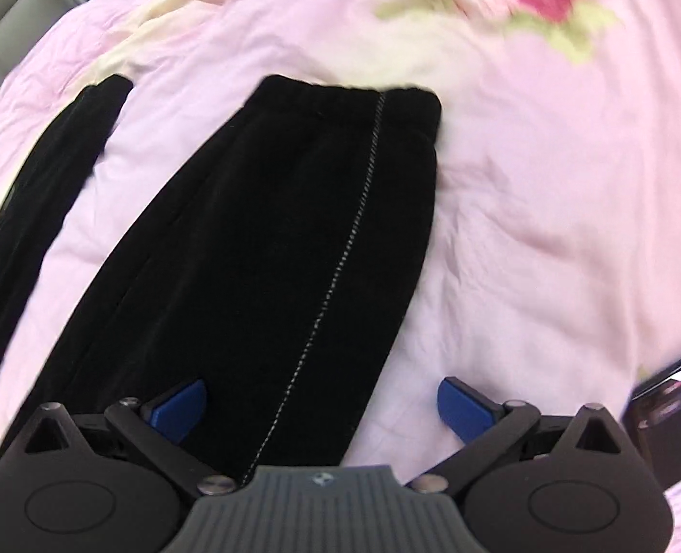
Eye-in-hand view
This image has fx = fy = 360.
Where along the depth axis is the surface at (x=124, y=34), counting from the camera?
A) 129 cm
B) 71 cm
C) 39 cm
C) 39 cm
What's the distance between the surface at (x=434, y=221) and the surface at (x=411, y=14)?
A) 32 cm
B) 19 cm
C) 11 cm
B) 19 cm
How far from the camera would you say the surface at (x=531, y=43) is?
A) 80 cm
B) 39 cm
C) 19 cm
D) 166 cm
C) 19 cm
Which is the more faraway one, the surface at (x=207, y=155) or the surface at (x=187, y=422)?
A) the surface at (x=187, y=422)
B) the surface at (x=207, y=155)
B) the surface at (x=207, y=155)
From this vantage point, how far off is the surface at (x=611, y=386)?
A) 11 cm
B) 58 cm
C) 20 cm
D) 34 cm
A) 11 cm
How far away from the viewer does the surface at (x=411, y=14) sit?
A) 22 cm
B) 35 cm
A) 22 cm
What's the length of the vector from the surface at (x=611, y=386) to the surface at (x=531, y=43)?
A) 11 cm
B) 22 cm
C) 5 cm
B) 22 cm
